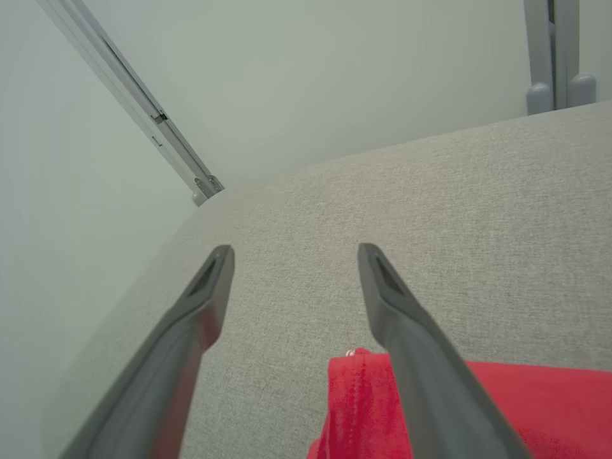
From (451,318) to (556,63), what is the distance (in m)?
0.631

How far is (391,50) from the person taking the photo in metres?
0.664

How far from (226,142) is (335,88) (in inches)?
16.79

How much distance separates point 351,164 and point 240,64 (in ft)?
1.801

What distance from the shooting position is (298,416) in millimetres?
219

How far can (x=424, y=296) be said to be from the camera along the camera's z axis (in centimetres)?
23.6

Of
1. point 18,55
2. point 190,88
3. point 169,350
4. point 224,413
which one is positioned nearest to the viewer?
point 169,350

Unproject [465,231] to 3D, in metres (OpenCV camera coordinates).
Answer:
(0.127, 0.001, 0.261)

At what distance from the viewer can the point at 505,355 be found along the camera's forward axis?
0.186 meters

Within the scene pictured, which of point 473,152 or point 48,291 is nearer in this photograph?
point 473,152

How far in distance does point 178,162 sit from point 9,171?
47.7 centimetres

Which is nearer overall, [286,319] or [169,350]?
[169,350]

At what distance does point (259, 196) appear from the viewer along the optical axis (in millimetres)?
502

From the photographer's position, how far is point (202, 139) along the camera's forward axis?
1.053 meters

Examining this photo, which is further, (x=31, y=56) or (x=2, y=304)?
(x=31, y=56)

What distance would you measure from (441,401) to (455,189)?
0.276 metres

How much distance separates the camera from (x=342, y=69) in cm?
72.8

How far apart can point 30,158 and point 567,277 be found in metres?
0.924

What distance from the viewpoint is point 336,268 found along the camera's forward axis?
0.973ft

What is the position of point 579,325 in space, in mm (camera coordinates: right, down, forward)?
(151, 53, 179)

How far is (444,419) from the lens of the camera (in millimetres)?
58

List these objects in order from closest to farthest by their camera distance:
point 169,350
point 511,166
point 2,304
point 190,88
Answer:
point 169,350 < point 511,166 < point 2,304 < point 190,88

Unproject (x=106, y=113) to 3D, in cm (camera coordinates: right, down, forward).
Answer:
(-55.9, -32.8, 83.1)
